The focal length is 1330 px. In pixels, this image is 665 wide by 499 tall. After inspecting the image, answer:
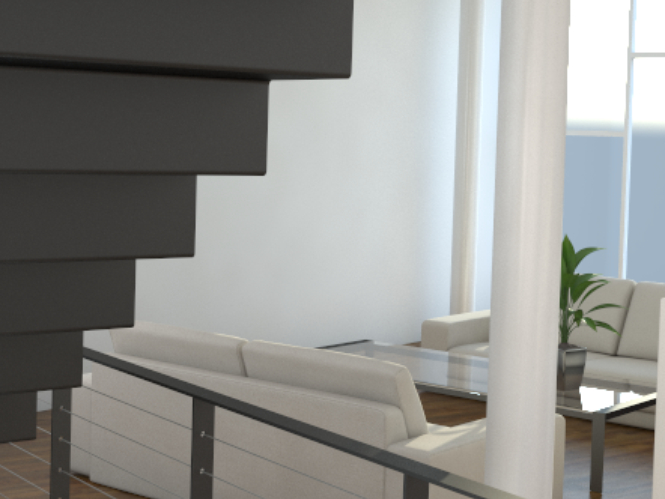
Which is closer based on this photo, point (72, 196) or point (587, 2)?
point (72, 196)

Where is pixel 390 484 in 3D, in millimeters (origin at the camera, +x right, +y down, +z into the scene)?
(168, 676, 3862)

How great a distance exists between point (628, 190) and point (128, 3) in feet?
22.0

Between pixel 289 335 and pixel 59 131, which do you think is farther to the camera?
pixel 289 335

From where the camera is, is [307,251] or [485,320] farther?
[307,251]

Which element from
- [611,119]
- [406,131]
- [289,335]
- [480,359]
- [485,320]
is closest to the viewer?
[480,359]

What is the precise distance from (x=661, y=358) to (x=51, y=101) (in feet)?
6.13

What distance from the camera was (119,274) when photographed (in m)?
2.73

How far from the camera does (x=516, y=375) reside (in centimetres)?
282

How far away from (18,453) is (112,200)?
2893 mm

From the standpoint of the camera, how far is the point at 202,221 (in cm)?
650

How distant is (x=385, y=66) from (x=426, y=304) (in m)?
1.48

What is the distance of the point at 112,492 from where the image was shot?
4585mm

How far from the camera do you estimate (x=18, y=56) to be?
1.81 meters

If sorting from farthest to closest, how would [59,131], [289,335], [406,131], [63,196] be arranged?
[406,131] > [289,335] > [63,196] > [59,131]

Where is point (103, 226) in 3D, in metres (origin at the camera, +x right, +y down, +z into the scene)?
(-0.41, -0.04, 2.44)

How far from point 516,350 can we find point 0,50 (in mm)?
1404

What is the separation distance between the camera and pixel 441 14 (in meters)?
7.90

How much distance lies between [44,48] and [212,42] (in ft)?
0.85

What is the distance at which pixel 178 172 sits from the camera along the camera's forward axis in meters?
2.24

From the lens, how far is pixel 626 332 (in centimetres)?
628

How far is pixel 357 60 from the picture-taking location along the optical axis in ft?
24.0

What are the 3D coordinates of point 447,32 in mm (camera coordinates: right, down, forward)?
(693, -1310, 7965)
